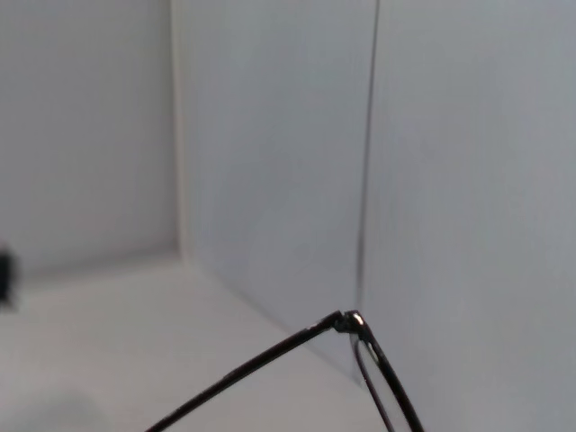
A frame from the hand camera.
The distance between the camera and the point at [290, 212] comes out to 60.4 cm.
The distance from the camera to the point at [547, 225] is 35.7 cm.
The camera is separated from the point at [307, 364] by 57.4 cm.
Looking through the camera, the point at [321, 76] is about 50.8 cm away.
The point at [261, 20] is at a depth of 59.7 cm.
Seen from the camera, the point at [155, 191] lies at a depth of 83.4 cm.
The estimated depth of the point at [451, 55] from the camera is 39.3 cm.
